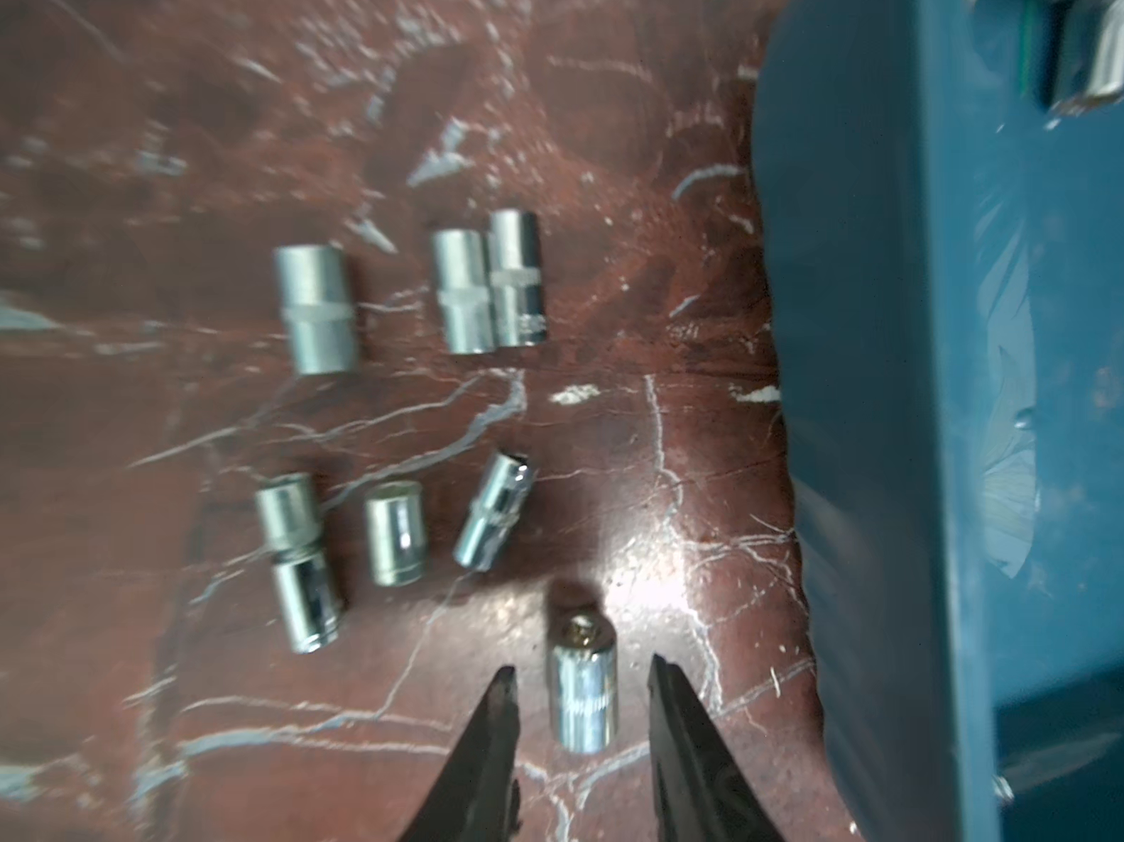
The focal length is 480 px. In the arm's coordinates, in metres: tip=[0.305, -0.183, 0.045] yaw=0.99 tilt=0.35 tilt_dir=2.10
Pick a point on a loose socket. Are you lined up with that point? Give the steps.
Loose socket: at (580, 705)
Where the gripper would land: (568, 600)
Gap right in the picture ≈ 0.002 m
Gap up in the picture ≈ -0.021 m
Picture right, in the arm's axes = (cos(yaw), sin(yaw)) = (cos(0.99), sin(0.99)) = (0.549, 0.836)
Picture up, in the arm's axes = (-sin(yaw), cos(yaw)) = (-0.836, 0.549)
Move = gap right × picture right + gap up × picture up = 0.002 × (0.549, 0.836) + (-0.021) × (-0.836, 0.549) = (0.019, -0.010) m
New position = tip + move = (0.305, -0.183) + (0.019, -0.010) = (0.324, -0.193) m
Distance to move = √(0.019² + (-0.010)²) = 0.021 m
Lined up (within 0.02 m)? 0.021 ≥ 0.02, so no
